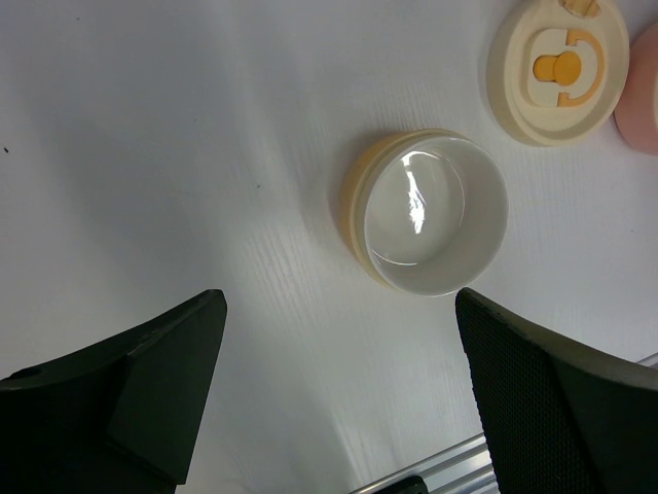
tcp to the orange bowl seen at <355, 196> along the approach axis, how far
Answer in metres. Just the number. 0.115
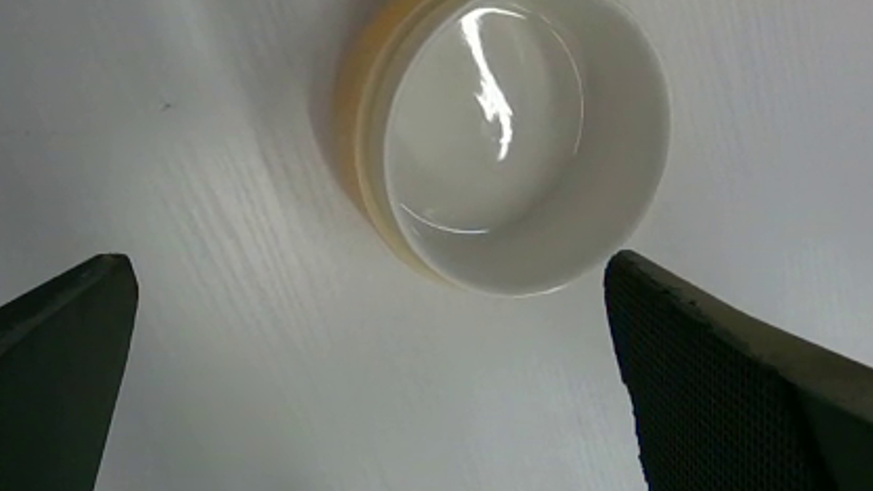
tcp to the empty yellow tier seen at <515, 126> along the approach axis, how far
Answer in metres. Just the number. 0.136
